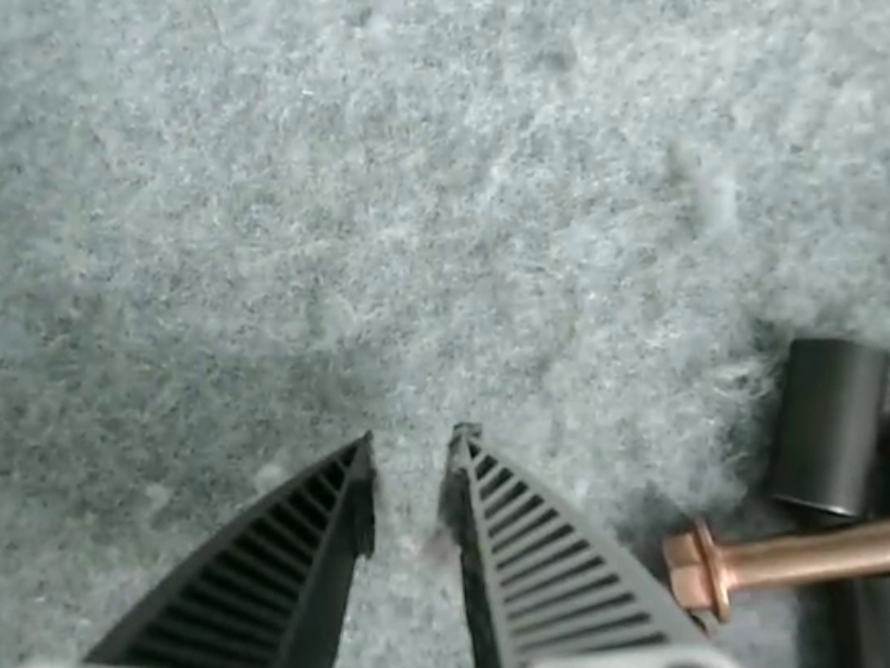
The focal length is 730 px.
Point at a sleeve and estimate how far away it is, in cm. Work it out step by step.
Position in the image: (830, 428)
Endpoints: (812, 512), (842, 339)
Apparent size = sqrt((842 - 812)^2 + (512 - 339)^2) = 176 px
Real size: about 3.3 cm
Depth = focal length * real size / apparent size = 730 * 3.3 / 176 = 13.7 cm
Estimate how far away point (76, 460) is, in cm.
15.7
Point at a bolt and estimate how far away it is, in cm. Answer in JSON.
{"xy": [799, 559], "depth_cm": 13.5}
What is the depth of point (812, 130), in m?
0.16
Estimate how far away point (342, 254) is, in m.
0.16
